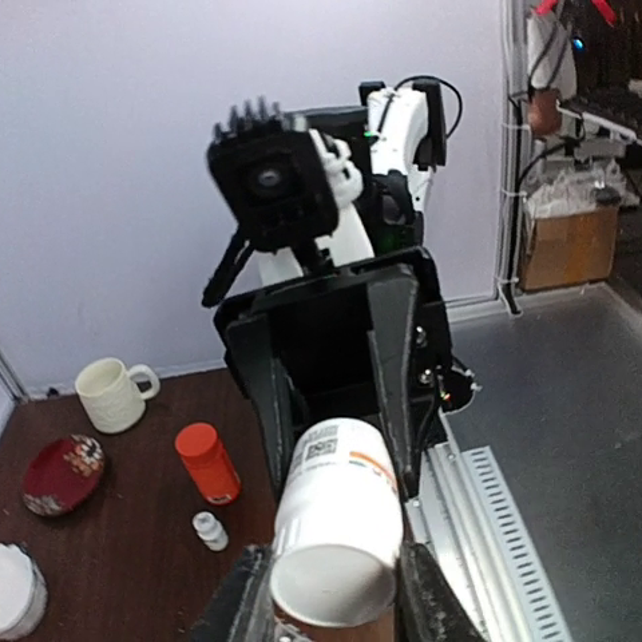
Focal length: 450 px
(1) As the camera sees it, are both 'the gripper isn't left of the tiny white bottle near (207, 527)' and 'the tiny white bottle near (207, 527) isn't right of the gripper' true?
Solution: yes
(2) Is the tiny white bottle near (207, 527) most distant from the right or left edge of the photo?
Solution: right
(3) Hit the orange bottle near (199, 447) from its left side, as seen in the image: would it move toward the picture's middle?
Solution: yes
